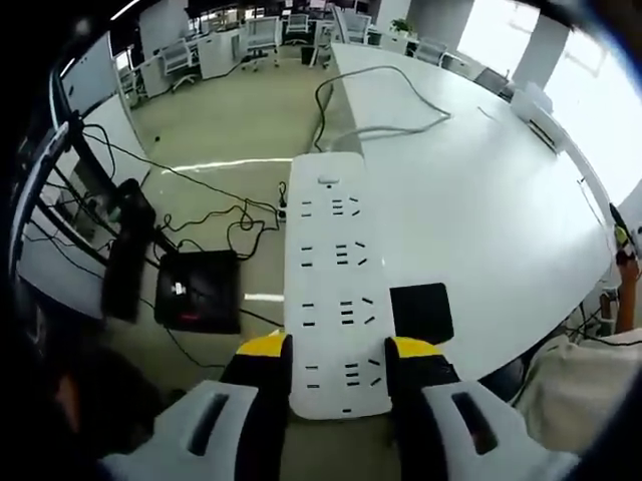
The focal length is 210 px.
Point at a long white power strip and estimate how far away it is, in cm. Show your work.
Location: (331, 272)
Opposite edges: (284, 289), (386, 281)
Size in pixels = √((386 − 284)² + (289 − 281)²) = 102 px
True size ≈ 7.0 cm
Depth = focal length × true size / size in pixels = 210 × 7.0 / 102 = 14.4 cm
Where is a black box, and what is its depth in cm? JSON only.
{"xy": [195, 294], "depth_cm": 74.6}
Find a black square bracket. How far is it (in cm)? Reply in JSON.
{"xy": [421, 312], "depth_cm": 14.7}
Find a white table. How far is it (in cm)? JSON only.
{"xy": [492, 210], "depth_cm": 22.4}
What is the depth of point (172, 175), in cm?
110.8
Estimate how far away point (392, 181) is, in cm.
21.3
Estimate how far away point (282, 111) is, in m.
1.561
